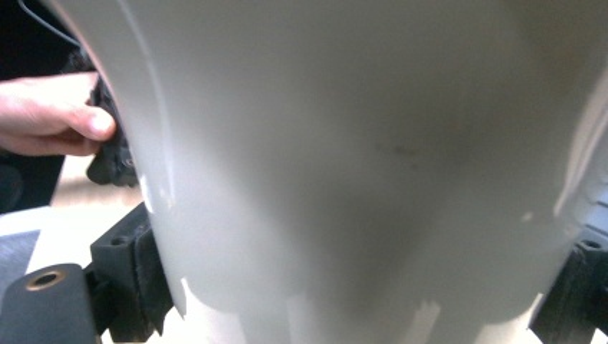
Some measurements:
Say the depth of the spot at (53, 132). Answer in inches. 8.2 in or so.
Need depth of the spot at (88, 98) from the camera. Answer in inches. Approximately 8.1 in.
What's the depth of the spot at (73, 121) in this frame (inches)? I'd say 7.6 in.
